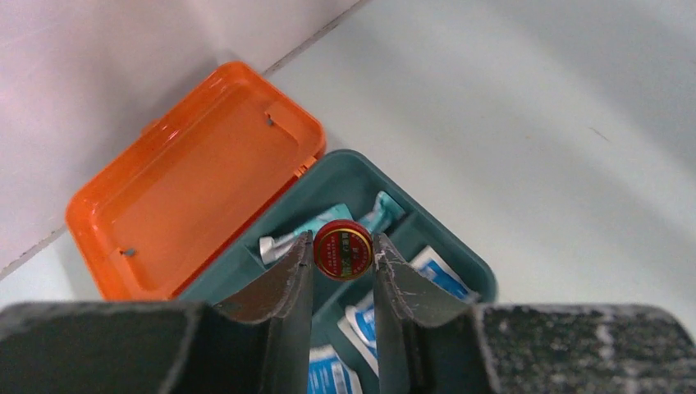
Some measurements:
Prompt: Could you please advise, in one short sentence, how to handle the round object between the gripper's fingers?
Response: Keep a gentle but steady grip on its sides so that it doesn't slip.

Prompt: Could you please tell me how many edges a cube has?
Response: Twelve edges

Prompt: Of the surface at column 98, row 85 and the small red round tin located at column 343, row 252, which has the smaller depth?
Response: The small red round tin located at column 343, row 252.

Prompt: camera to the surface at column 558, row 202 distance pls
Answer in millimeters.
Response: Around 364 millimeters.

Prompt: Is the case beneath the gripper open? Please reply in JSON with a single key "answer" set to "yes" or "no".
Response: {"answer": "yes"}

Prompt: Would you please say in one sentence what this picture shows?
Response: A two-fingered gripper holds a small round red item above an open case with an orange lid and a dark compartmented base containing blue, teal and white items, on a pale surface.

